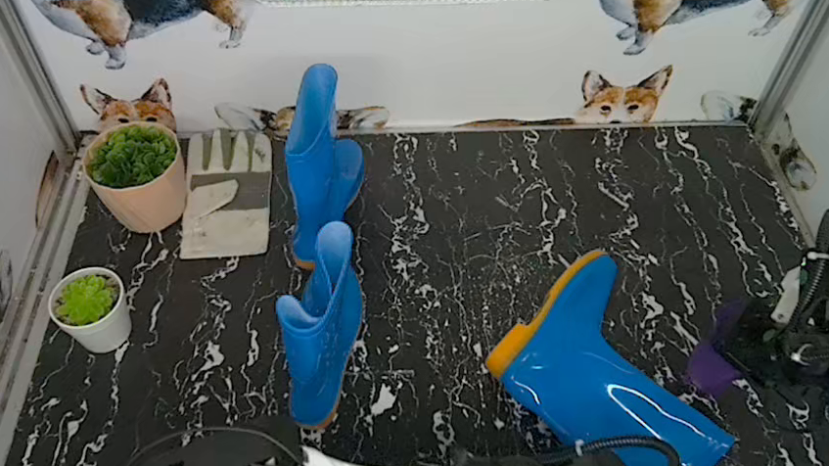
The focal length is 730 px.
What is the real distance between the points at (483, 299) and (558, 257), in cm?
13.7
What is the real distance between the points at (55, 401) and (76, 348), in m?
0.076
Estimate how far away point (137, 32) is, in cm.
112.1
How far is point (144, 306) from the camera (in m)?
1.028
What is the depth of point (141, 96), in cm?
122.2
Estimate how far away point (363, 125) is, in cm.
127.5
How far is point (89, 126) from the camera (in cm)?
124.3
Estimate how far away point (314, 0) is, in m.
0.930
